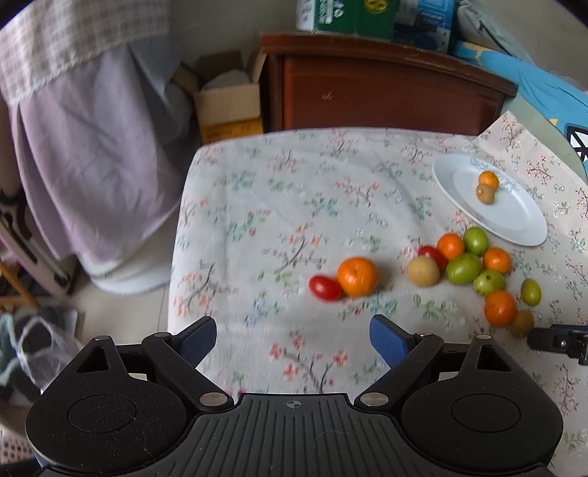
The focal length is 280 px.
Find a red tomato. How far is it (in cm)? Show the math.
Location: (323, 287)
Edges: (309, 282), (342, 293)
Span in the image = sqrt((342 - 309)^2 + (293 - 282)^2) = 35 px
Actual span ≈ 2.8 cm
Distance = focal length * actual span / span in the image = 280 * 2.8 / 35 = 22.4 cm
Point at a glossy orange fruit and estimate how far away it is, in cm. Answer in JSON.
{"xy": [497, 259], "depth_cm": 21.9}
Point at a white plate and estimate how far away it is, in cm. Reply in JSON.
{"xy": [513, 217], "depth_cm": 29.7}
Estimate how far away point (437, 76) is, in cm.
33.9
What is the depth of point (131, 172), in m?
0.418
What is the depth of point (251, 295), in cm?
21.9
